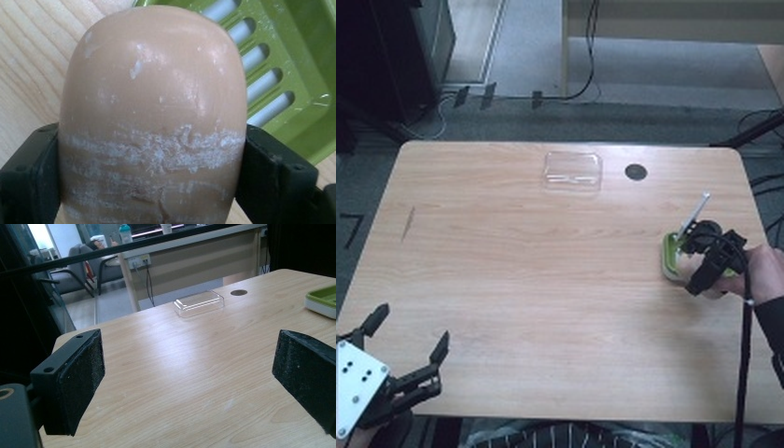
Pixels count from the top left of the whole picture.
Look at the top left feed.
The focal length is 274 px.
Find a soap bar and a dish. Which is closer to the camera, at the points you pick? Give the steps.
Soap bar: at (153, 138), depth ≈ 7.1 cm
Dish: at (303, 77), depth ≈ 17.0 cm
Compare the depths: 7.1 < 17.0
Closer: soap bar
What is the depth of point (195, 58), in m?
0.068
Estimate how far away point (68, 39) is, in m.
0.155
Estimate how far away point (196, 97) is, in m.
0.069
